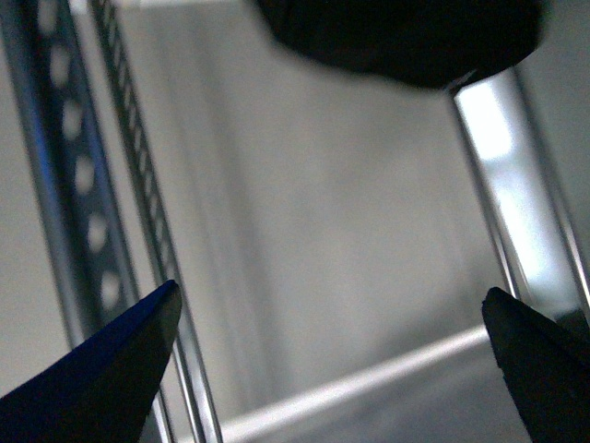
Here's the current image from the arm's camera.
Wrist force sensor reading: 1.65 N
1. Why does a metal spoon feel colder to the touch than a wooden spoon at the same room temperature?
Metal conducts heat away from the hand more quickly than wood does.
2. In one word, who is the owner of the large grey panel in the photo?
Unknown
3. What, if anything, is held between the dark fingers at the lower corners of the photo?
Nothing appears to be held between the fingers.
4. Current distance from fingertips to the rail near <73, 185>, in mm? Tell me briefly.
Around 281 mm to the rail near <73, 185>.
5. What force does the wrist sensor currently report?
1.65 N
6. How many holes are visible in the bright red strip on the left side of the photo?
The strip with holes is dark, not red.
